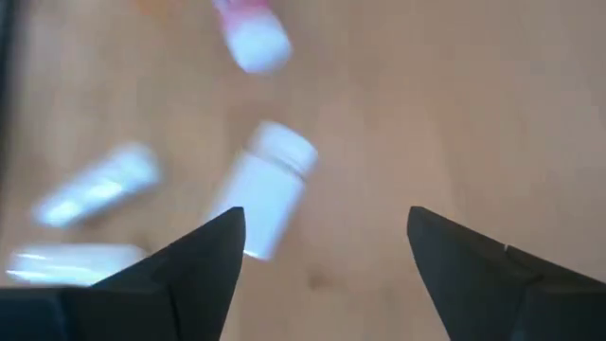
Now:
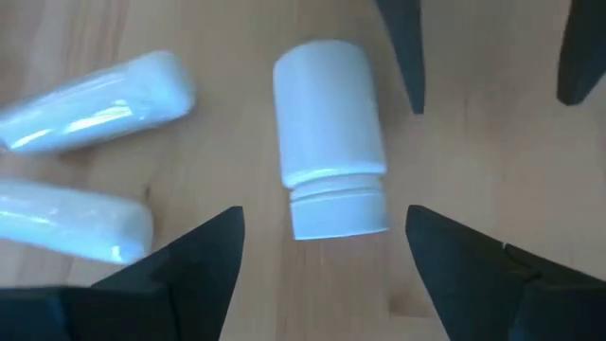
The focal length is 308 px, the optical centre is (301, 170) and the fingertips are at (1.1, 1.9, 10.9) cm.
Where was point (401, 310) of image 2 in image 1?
[319, 286]
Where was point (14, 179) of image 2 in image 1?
[53, 243]
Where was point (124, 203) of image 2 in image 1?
[123, 247]
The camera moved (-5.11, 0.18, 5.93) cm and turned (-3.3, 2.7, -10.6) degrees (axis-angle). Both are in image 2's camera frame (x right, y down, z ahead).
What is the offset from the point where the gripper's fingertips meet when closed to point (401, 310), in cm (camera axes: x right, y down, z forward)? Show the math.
In image 1: (319, 286)
Lens distortion: small
Without the rotation = (319, 286) rotated by (3.3, -2.7, 10.6) degrees = (285, 266)
Shift in x = 285 - 401 = -116 px
Pixels from centre = 285 - 301 = -16 px
Depth = (focal length * move right - pixels from centre * move ahead) / shift = (308 * (-5.11) - (-16) * 5.93) / (-116) = (-1573.88 - (-94.88)) / (-116) = -1479 / (-116) = 12.8 cm
Right of the camera = (x - centre x) * depth / focal length = (401 - 301) * 12.8 / 308 = 4.2 cm
Down from the camera = (y - centre y) * depth / focal length = (310 - 170) * 12.8 / 308 = 5.8 cm
From the fingertips = (right, down, depth) - fingertips = (4.2, 5.8, 12.8) - (1.1, 1.9, 10.9) = (3.1, 3.9, 1.9) cm
Would the fingertips close on that exact spot? no
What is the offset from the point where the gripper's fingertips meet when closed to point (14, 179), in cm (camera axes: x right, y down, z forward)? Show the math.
In image 1: (53, 243)
Lens distortion: small
Without the rotation = (53, 243) rotated by (3.3, -2.7, 10.6) degrees = (22, 178)
Shift in x = 22 - 14 = 8 px, too small to triangulate
Depth: about 12.4 cm
Right of the camera: about -11.7 cm
Down from the camera: about 0.4 cm
From the fingertips = (right, down, depth) - fingertips = (-11.7, 0.4, 12.4) - (1.1, 1.9, 10.9) = (-12.8, -1.5, 1.5) cm
Would the fingertips close on that exact spot? no
